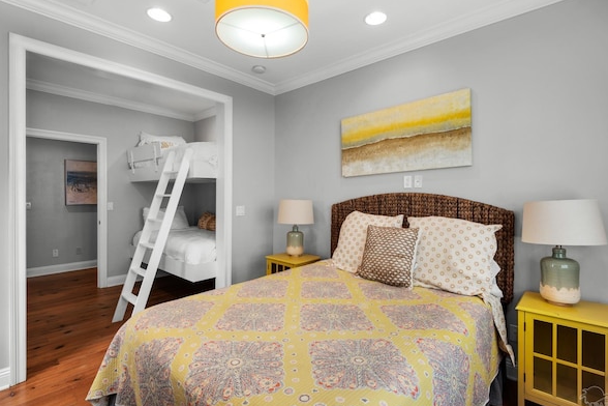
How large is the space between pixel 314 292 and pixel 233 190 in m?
1.78

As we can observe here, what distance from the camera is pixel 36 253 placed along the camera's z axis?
16.3 ft

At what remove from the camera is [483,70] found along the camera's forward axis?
2.29m

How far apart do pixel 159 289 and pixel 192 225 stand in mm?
1448

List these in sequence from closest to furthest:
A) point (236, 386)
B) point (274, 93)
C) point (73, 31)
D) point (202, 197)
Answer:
point (236, 386), point (73, 31), point (274, 93), point (202, 197)

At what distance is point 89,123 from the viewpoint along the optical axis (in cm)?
435

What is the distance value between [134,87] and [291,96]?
202 cm

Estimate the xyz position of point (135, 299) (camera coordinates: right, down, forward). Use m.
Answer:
(-1.60, 0.92, 3.00)

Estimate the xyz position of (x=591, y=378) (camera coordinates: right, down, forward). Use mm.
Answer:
(1558, 947, 1668)

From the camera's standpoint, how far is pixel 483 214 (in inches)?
87.7

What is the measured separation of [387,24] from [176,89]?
196cm

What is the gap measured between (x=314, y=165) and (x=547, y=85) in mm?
2055

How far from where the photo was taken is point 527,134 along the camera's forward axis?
2.10 meters

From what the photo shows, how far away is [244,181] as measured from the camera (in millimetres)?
3514

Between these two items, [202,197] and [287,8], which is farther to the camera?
[202,197]

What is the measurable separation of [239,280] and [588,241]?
2.98m

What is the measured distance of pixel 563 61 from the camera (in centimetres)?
198

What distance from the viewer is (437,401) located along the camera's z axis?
115cm

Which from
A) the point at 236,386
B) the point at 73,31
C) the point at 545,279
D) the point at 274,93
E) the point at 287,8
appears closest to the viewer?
the point at 236,386

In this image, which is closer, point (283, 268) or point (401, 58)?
point (401, 58)

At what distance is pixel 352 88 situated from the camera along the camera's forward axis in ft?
10.1

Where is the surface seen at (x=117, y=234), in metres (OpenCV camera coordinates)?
(-2.73, 0.46, 4.60)

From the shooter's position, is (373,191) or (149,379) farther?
(373,191)
